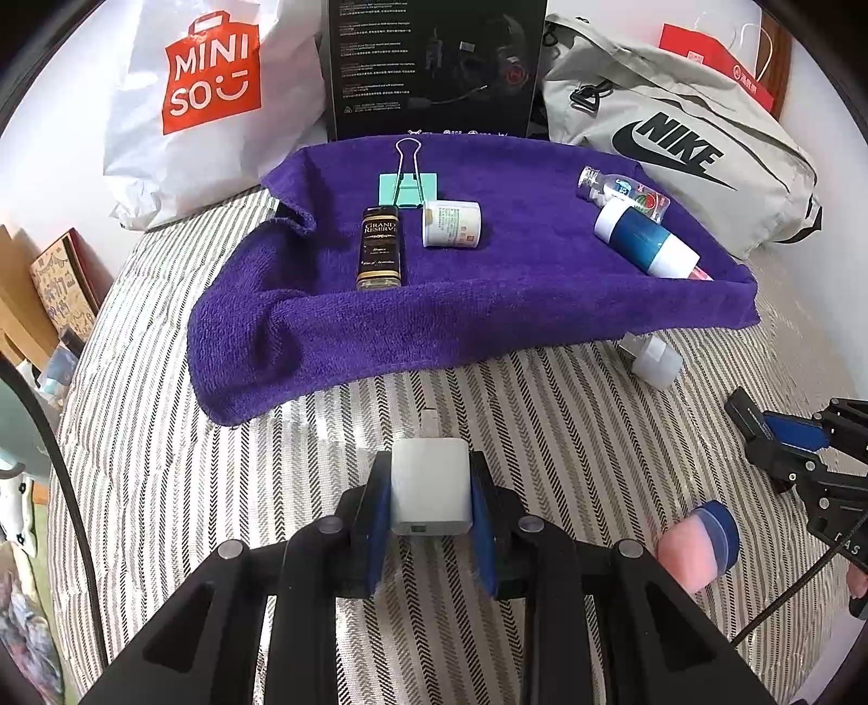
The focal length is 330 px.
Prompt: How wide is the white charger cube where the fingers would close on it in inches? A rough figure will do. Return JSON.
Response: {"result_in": 1}

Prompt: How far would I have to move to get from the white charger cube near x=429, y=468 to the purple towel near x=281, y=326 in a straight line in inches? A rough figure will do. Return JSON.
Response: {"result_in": 3}

